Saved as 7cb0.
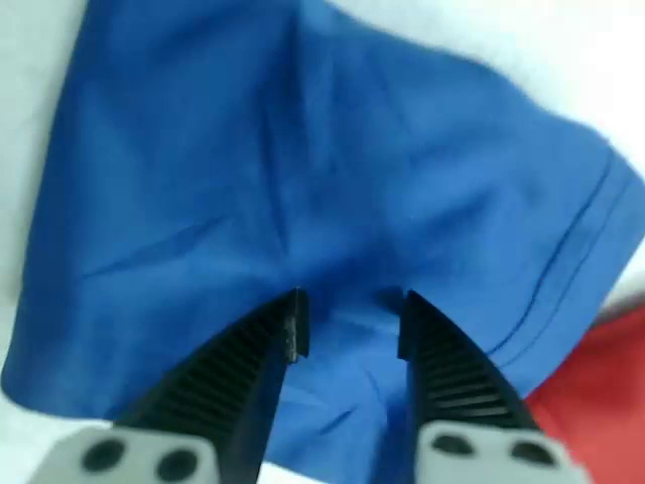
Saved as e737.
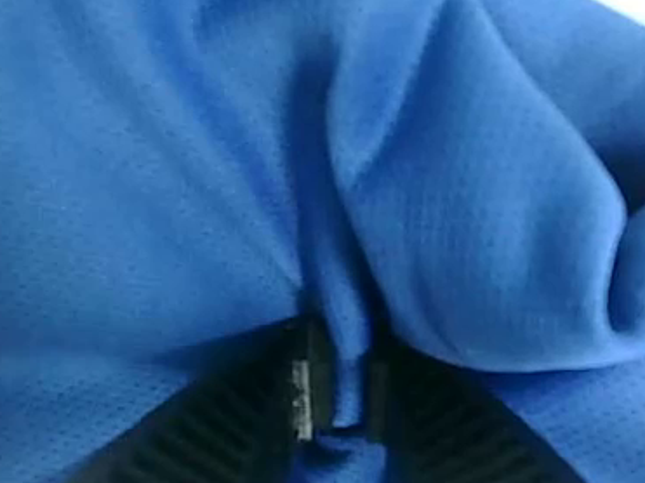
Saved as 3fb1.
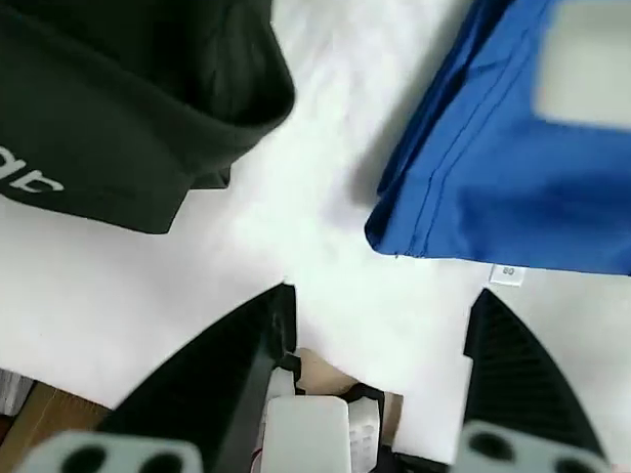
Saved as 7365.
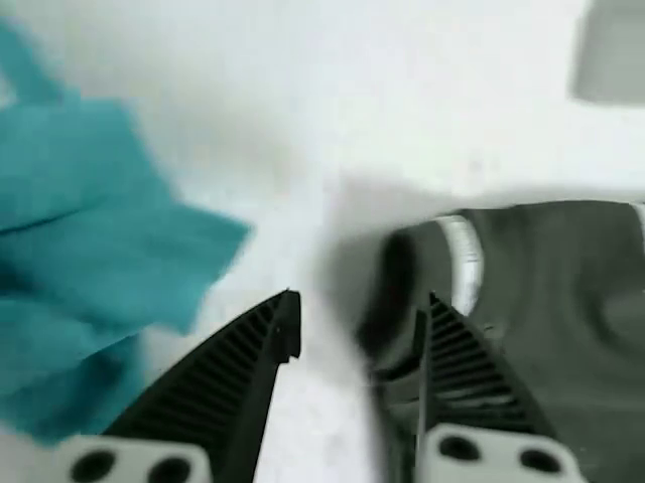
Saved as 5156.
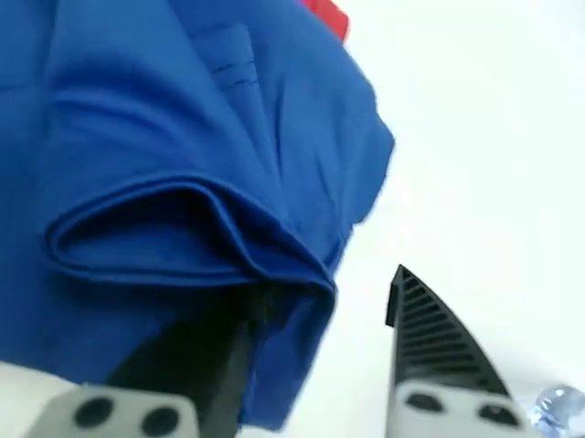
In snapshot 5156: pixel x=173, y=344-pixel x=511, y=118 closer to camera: pixel x=173, y=344
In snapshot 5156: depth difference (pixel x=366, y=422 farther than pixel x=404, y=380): 14.2 cm
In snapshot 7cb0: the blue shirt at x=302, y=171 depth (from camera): 14.2 cm
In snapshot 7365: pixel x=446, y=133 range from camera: 17.4 cm
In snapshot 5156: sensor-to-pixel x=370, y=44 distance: 19.7 cm
